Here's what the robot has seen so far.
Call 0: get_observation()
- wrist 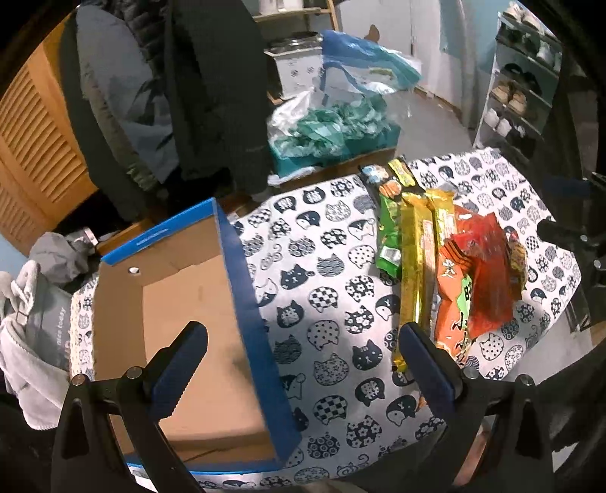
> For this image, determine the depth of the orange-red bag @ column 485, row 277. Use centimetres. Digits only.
20.4
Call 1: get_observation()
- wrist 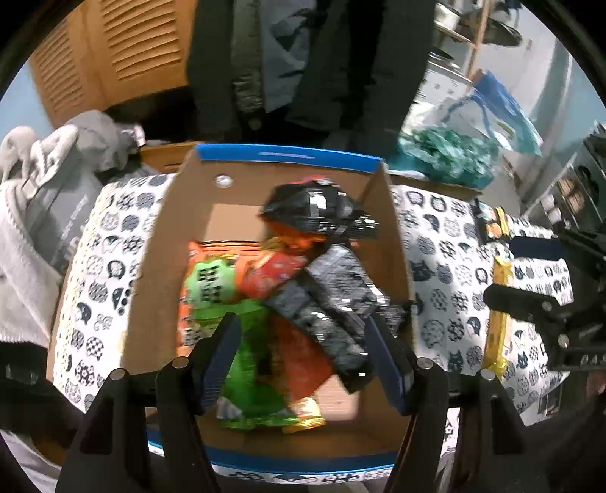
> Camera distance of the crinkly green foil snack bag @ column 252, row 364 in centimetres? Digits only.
17.2
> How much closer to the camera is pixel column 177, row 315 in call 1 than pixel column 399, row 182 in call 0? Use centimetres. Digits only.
13.7
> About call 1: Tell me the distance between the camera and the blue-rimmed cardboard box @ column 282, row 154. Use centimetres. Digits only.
24.6
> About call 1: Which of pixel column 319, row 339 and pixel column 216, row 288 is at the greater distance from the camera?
pixel column 216, row 288
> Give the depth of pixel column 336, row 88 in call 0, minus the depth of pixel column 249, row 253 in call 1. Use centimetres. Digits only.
19.5
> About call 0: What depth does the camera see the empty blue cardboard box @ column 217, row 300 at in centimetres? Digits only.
32.8
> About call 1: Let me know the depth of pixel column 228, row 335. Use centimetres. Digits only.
9.2
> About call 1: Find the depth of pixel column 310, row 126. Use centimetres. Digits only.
51.2
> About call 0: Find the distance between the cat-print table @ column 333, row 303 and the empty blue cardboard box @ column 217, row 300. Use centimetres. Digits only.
17.0
